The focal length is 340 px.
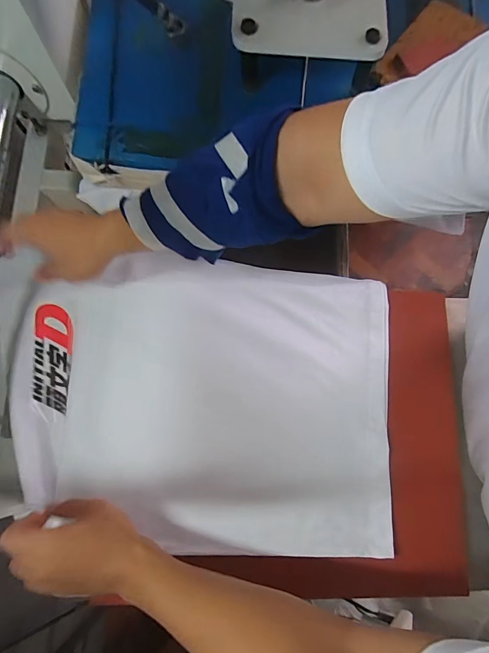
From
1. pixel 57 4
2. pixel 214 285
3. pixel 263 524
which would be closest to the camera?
pixel 263 524

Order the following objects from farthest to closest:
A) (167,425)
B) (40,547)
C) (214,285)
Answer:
(214,285) > (167,425) > (40,547)

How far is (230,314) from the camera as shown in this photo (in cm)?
48.9

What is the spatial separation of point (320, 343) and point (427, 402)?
17.8cm

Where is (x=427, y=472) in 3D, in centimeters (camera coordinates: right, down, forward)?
(25.4, 20.4, 41.8)

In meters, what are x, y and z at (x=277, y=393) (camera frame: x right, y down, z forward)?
(0.047, 0.097, 0.455)

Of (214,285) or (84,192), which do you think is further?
(84,192)

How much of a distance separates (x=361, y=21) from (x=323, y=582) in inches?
28.10

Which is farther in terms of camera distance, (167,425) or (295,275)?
(295,275)

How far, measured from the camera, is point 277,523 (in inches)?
15.27

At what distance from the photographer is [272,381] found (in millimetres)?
460

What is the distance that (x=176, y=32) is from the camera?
561mm

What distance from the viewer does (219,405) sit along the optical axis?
45.4 cm

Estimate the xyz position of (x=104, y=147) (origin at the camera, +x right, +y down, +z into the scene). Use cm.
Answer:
(-18.3, -22.7, 52.4)

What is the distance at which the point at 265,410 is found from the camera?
0.45 m

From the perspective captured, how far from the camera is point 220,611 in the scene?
10.06 inches

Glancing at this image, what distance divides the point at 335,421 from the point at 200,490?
0.20 m

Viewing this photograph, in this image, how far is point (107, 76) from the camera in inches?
22.73

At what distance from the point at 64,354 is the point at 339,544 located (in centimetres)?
45.9

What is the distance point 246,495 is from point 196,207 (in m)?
0.33

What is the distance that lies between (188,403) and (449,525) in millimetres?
382

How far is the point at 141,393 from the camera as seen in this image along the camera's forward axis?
47.9cm

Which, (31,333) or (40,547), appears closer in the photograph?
(40,547)
